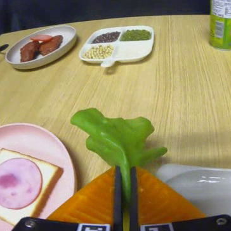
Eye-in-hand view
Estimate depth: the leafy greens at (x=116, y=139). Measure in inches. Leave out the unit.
6.2
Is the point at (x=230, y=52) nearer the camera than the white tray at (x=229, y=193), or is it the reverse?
white tray at (x=229, y=193)
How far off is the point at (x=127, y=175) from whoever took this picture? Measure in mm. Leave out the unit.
138
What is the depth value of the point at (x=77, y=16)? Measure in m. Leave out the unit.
0.731
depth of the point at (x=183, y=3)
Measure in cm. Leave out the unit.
54.0
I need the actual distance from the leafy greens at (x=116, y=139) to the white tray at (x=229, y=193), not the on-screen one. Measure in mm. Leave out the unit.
129
